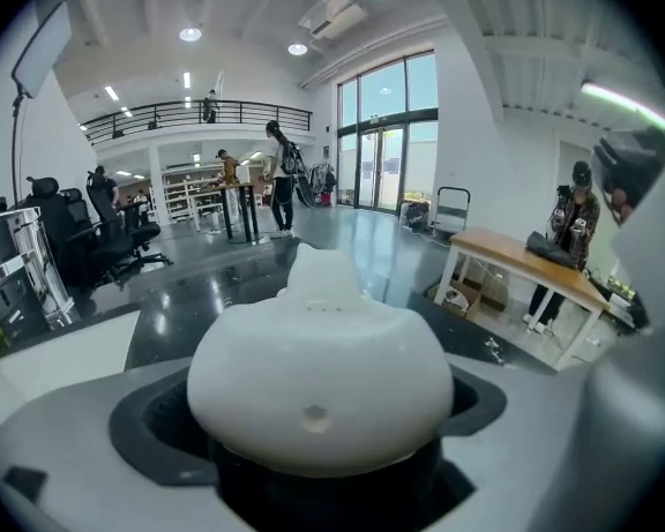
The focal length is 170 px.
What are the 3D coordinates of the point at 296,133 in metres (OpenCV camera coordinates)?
(-1.126, -4.348, 4.833)

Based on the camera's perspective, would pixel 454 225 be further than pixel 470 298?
Yes

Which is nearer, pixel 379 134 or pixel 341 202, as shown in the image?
pixel 379 134

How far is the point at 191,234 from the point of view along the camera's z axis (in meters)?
2.661

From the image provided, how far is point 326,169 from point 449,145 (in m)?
3.785

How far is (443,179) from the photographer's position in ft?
10.523

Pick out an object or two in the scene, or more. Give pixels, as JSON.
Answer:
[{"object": "small dimple", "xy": [313, 413]}]

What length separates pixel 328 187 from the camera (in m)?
5.824

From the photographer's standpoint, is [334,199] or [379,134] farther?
[334,199]

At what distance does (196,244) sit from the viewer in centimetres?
225.9

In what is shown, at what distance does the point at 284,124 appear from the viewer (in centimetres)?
454.8

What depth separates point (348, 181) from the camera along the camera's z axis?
18.536 ft

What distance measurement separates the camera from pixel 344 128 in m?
4.784

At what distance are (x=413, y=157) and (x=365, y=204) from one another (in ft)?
6.966

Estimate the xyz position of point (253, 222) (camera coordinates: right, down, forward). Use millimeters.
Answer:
(-1210, -685, 2489)

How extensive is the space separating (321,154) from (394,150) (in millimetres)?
2510

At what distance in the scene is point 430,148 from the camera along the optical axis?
11.441 feet

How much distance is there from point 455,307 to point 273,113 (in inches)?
255.01
